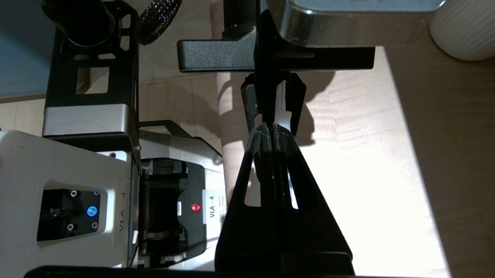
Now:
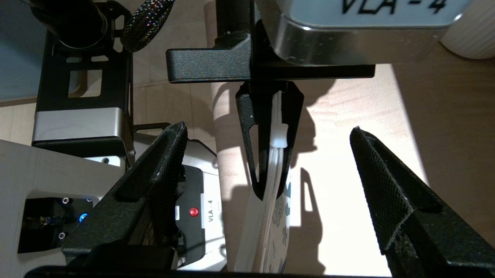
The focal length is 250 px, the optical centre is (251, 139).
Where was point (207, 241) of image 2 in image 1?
[210, 238]
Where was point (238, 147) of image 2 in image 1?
[241, 141]
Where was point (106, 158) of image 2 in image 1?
[113, 153]
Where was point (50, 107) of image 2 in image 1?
[59, 103]
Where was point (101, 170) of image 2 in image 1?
[109, 164]
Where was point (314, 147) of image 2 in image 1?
[313, 141]
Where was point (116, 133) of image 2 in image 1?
[122, 129]
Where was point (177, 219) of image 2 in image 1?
[179, 215]
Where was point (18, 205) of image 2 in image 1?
[37, 194]
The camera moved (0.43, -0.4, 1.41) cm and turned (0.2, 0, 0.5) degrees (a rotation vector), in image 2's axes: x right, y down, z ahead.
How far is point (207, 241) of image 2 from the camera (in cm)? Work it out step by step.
In image 1: (210, 238)
Lens distortion: small
Without the rotation = (210, 238) rotated by (-0.2, 0, -0.5) degrees = (211, 239)
Shift in x = 211 - 207 = 4 px, too small to triangulate
Depth ≈ 74.3 cm
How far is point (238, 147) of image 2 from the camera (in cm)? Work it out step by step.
In image 1: (241, 141)
Lens distortion: small
Without the rotation = (241, 141) rotated by (-0.2, 0, -0.5) degrees = (241, 142)
Shift in y = 142 - 147 = -5 px, too small to triangulate
Depth ≈ 27.2 cm
